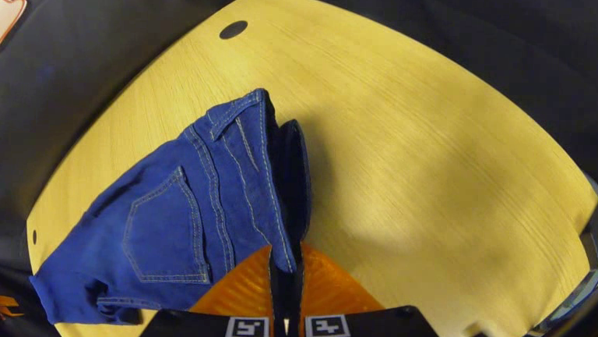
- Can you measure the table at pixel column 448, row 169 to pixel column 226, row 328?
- 20.0 centimeters.
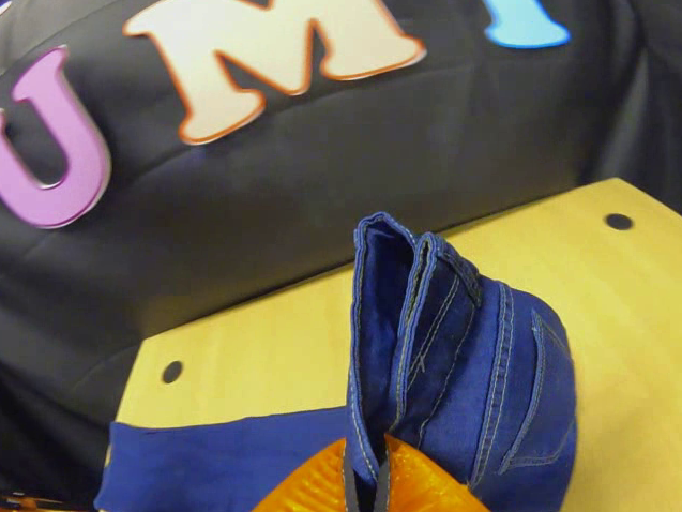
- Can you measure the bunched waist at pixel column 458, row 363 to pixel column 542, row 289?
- 32.3 centimeters.
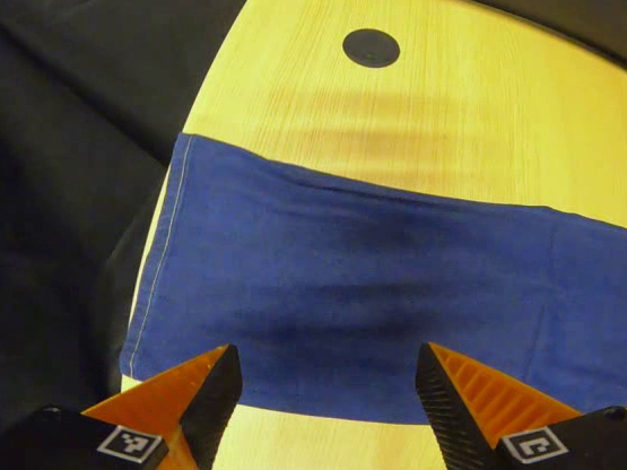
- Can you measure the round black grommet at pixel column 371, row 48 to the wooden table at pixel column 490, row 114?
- 11.2 centimeters.
